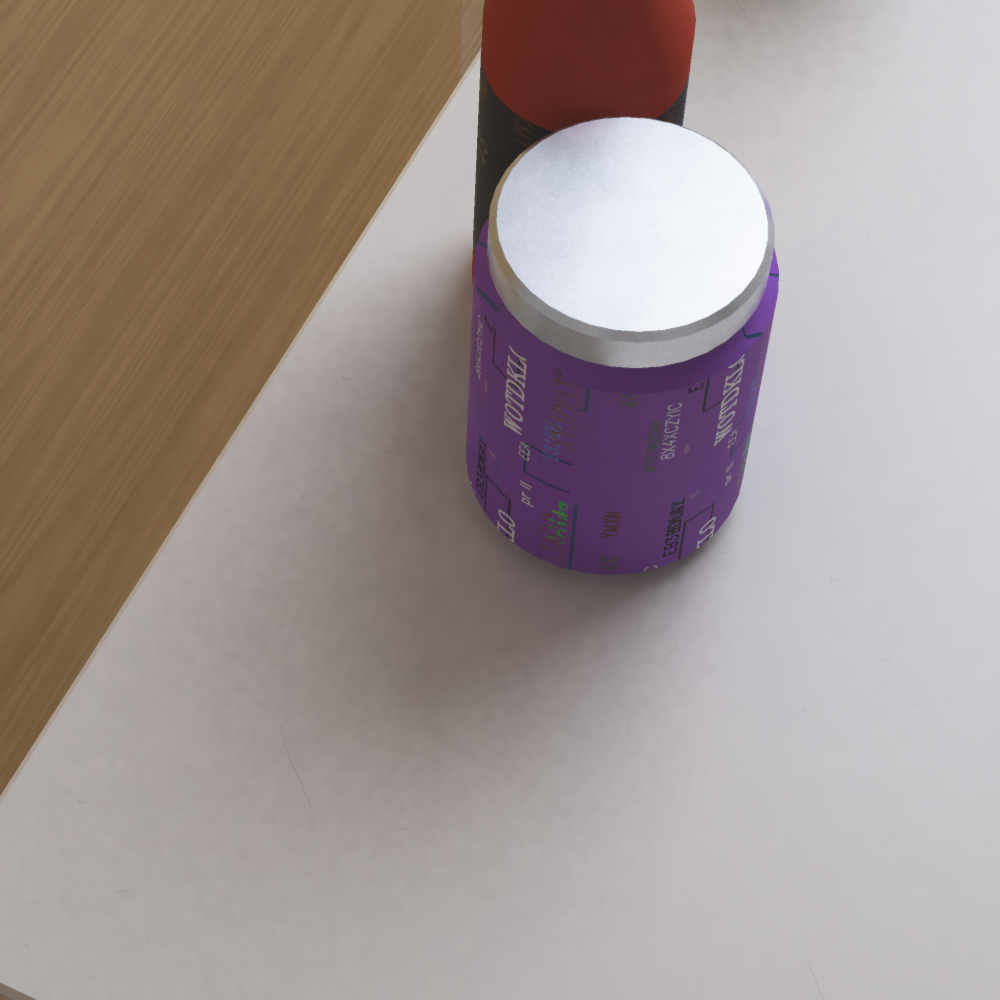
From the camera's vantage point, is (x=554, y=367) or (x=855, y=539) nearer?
(x=554, y=367)

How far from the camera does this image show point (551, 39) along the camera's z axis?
76.1 centimetres

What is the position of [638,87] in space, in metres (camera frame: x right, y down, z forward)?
(0.037, -0.109, 0.768)

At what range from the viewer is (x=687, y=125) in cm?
91.3

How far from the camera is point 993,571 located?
2.712ft

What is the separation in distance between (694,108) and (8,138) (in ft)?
1.634

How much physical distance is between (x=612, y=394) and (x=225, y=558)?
140 millimetres

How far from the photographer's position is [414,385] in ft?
2.805

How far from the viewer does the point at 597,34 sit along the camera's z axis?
2.485ft

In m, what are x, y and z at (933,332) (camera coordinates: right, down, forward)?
(0.131, -0.050, 0.872)

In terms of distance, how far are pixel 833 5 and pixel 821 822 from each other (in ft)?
0.974

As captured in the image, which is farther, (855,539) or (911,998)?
(855,539)

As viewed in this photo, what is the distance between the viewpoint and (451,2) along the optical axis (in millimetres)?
1878

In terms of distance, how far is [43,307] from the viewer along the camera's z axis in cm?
143.9

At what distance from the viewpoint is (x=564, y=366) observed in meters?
0.741

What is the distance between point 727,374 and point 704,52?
8.37 inches
